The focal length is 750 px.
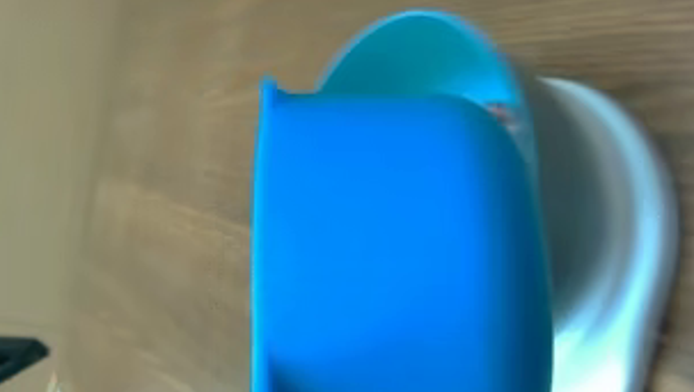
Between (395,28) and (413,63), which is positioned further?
(413,63)

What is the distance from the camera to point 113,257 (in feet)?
2.946

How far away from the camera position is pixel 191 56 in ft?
2.588

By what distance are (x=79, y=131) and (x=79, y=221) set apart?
0.421ft

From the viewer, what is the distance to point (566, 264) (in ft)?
0.964

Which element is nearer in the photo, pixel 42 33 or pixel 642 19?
pixel 642 19

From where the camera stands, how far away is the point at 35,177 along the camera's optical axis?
992mm

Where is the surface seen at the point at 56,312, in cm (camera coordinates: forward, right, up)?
(102.7, -41.8, -16.8)

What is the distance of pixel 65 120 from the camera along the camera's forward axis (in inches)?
39.33

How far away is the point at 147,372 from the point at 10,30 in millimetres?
491

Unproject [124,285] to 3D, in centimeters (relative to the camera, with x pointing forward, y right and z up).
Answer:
(85.1, -26.2, -10.5)

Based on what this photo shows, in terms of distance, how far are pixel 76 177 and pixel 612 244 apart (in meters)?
0.868

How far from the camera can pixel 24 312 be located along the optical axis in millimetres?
1009

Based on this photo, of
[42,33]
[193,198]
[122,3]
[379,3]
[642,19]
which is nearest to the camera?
[642,19]

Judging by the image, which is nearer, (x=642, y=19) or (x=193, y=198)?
(x=642, y=19)

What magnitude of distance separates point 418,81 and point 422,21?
0.054 metres

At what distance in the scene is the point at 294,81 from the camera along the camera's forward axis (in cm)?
59.8

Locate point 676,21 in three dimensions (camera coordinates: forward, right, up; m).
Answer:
(0.336, 0.141, 0.075)

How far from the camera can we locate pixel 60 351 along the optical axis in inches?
40.42

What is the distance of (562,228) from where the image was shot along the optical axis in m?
0.286

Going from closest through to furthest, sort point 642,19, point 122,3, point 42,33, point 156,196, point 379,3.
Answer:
point 642,19
point 379,3
point 156,196
point 42,33
point 122,3

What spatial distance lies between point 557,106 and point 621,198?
0.045m

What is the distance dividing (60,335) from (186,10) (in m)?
0.518
